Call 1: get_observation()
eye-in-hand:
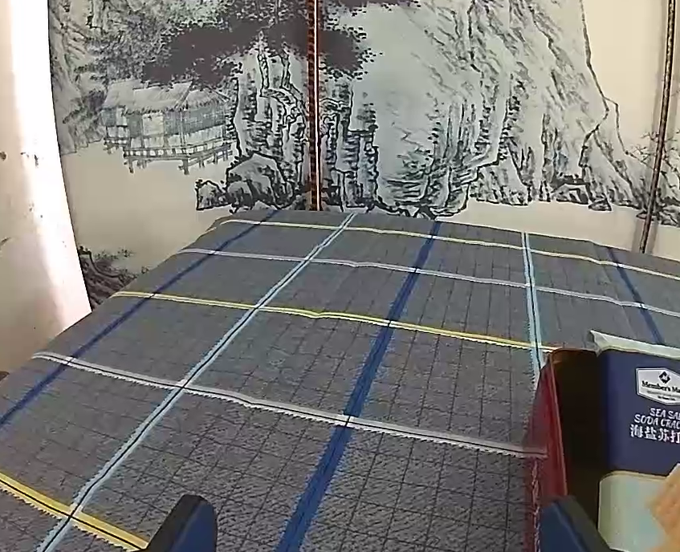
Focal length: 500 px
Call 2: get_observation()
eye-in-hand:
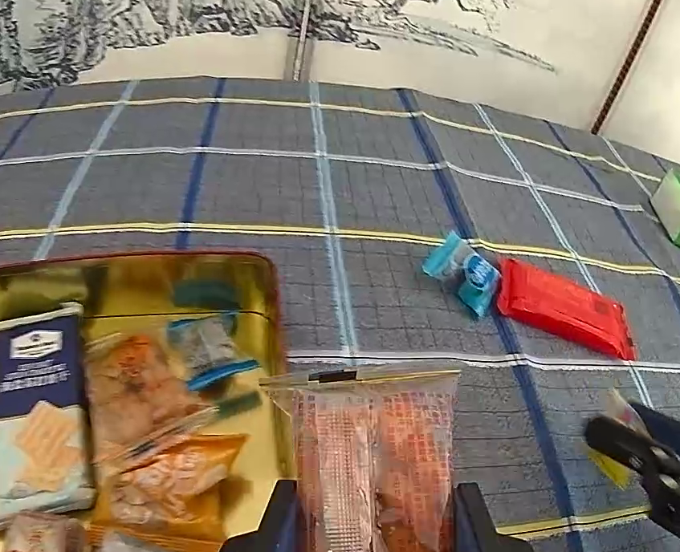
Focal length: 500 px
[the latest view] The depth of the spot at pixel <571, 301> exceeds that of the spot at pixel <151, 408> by 13.4 centimeters.
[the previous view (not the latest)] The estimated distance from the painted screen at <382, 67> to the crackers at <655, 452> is 60.8 centimeters.
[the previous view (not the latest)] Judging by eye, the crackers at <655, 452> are 16.0 centimeters from the camera.
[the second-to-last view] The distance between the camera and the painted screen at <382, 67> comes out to 64.5 centimeters.
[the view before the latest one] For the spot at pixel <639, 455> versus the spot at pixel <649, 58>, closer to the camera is the spot at pixel <639, 455>.
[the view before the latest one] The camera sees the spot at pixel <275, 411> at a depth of 25.9 centimeters.
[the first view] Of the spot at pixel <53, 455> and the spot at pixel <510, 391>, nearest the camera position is the spot at pixel <53, 455>.
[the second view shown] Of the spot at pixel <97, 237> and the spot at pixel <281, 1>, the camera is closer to the spot at pixel <97, 237>.
